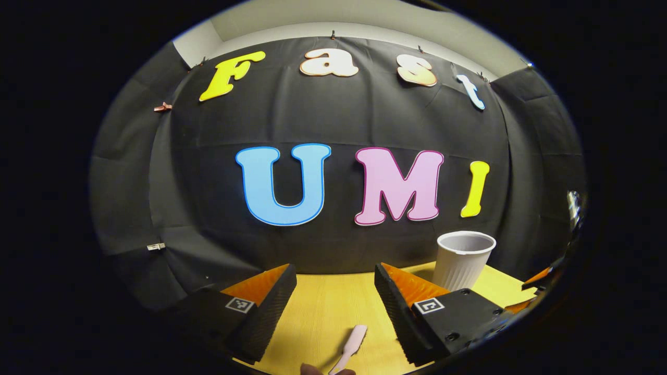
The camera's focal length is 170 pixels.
What's the camera's distance to the garbage bin seen at (462, 259)?
Approximately 39.1 cm

How much more remote from the camera is pixel (432, 232) than pixel (423, 113)?
Approximately 12.2 cm

Let me know the depth of pixel (322, 89).
Approximately 45.9 cm

How far from the camera would you say pixel (294, 82) is?
Approximately 44.6 cm

